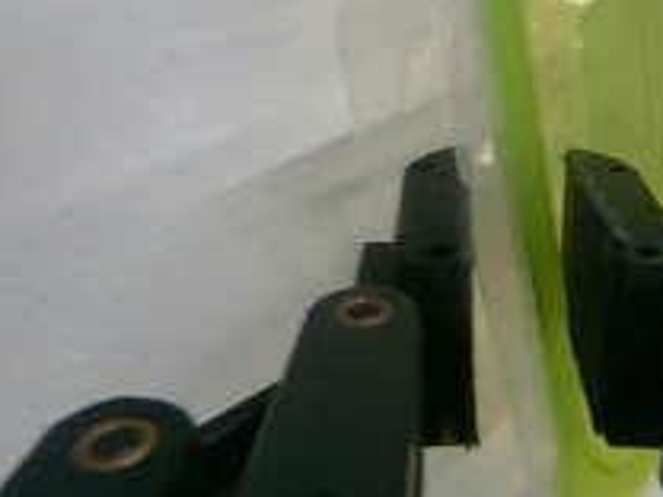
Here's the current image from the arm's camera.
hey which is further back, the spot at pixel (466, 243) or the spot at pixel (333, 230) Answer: spot at pixel (333, 230)
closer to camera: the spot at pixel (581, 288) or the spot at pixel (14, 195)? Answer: spot at pixel (581, 288)
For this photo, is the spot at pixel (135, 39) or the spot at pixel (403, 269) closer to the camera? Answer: spot at pixel (403, 269)
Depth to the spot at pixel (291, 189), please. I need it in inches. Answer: 6.2
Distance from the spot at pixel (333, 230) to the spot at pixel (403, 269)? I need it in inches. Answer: 3.1
